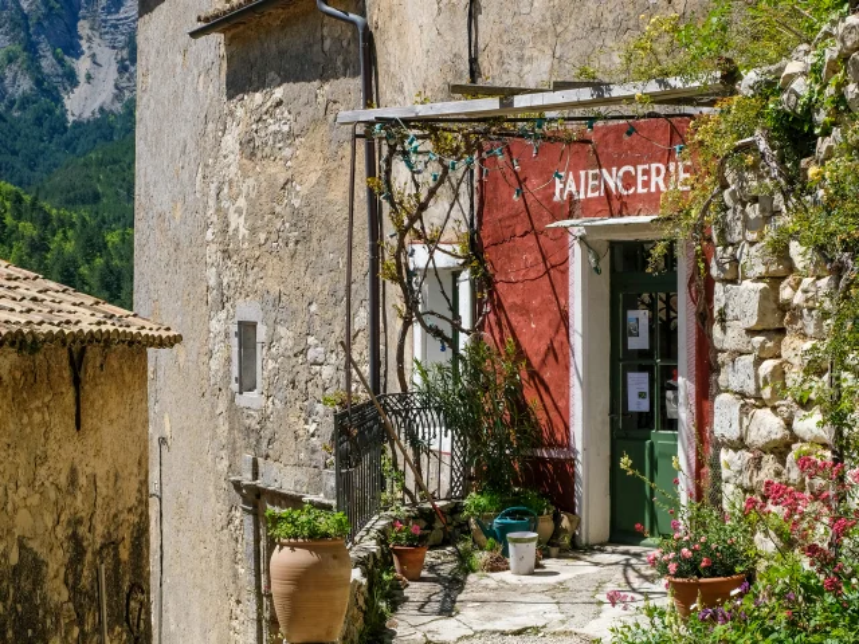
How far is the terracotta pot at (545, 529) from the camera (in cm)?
1046.9
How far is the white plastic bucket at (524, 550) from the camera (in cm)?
975.8
